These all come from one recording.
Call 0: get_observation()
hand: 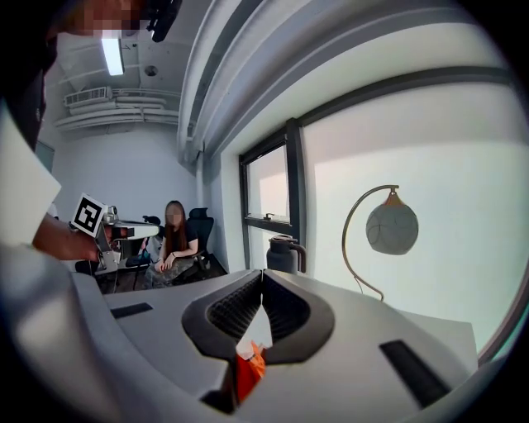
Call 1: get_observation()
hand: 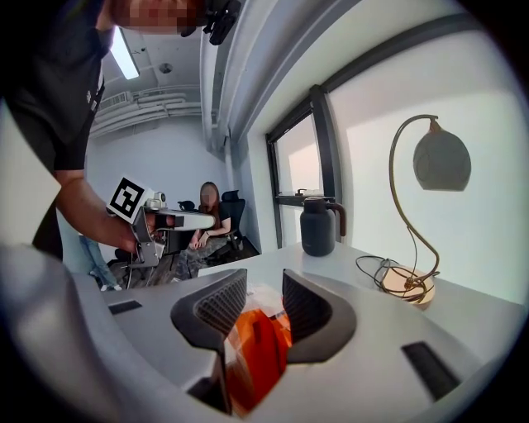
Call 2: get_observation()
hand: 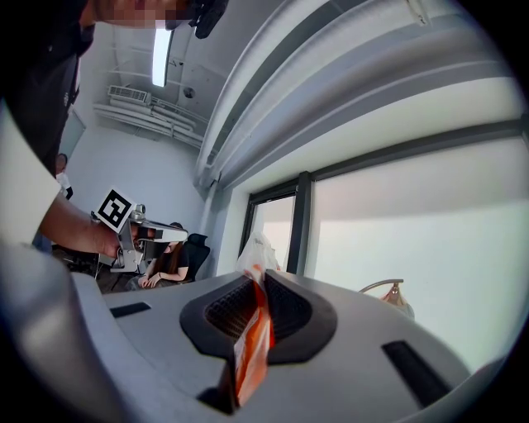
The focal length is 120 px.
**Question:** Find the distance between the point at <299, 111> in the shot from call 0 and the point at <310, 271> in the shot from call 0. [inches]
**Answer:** approximately 50.5 in

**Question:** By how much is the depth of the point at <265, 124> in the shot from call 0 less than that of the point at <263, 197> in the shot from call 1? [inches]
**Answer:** 27.9 in

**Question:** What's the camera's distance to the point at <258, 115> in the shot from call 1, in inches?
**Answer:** approximately 41.5 in

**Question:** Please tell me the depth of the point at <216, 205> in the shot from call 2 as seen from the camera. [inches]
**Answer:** approximately 86.0 in

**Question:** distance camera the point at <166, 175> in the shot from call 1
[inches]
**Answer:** approximately 78.6 in

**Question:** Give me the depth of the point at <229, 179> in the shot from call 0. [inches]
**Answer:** approximately 62.0 in

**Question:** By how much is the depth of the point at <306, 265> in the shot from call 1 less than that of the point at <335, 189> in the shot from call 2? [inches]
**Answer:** 16.3 in

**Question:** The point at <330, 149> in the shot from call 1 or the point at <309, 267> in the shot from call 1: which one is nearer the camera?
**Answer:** the point at <309, 267> in the shot from call 1

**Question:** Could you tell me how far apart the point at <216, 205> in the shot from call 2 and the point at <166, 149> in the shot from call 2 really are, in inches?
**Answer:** approximately 62.6 in

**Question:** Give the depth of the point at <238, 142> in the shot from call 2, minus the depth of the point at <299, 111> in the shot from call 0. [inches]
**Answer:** 9.1 in

